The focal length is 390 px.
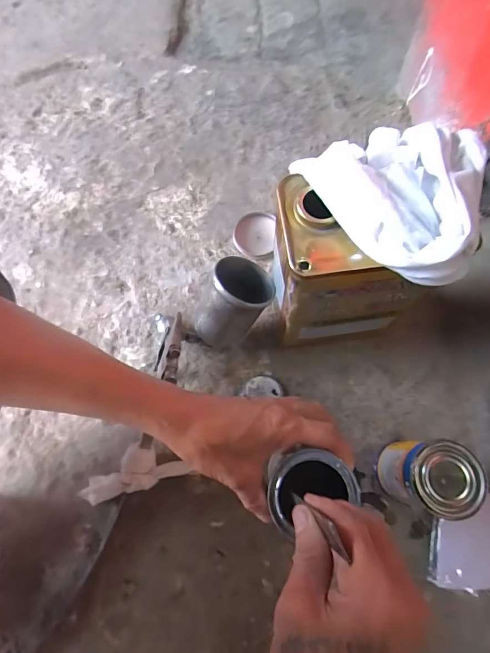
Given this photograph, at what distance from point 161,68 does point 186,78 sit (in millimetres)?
64

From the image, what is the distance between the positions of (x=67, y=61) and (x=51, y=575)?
0.913m

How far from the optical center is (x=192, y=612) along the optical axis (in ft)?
1.555

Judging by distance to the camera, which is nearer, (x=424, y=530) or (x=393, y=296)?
(x=393, y=296)

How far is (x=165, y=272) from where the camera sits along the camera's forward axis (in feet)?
2.023

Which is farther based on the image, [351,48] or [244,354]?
[351,48]

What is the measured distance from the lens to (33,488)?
52.8 centimetres

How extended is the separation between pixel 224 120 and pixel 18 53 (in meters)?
0.472

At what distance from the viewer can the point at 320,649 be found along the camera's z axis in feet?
0.645

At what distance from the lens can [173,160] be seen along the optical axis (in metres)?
0.683

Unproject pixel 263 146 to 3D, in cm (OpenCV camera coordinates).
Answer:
(3.2, -31.3, 67.6)

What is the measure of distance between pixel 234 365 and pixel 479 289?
367 mm

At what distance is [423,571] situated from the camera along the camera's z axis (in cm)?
47.6

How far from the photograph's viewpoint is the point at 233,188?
2.150ft

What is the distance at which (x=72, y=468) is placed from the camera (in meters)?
0.535

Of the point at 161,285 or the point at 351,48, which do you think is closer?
the point at 161,285

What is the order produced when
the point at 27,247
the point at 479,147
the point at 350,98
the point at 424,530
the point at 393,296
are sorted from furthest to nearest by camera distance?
the point at 350,98 → the point at 27,247 → the point at 424,530 → the point at 393,296 → the point at 479,147

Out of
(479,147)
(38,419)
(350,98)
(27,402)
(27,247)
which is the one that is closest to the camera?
(27,402)

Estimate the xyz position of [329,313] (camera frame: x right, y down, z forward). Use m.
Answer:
(0.094, -0.015, 0.434)

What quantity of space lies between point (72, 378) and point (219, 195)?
0.457 meters

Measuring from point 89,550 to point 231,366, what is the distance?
0.291m

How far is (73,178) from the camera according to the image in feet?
2.215

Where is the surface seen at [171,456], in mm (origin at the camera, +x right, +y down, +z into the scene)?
(-98, 173, 532)
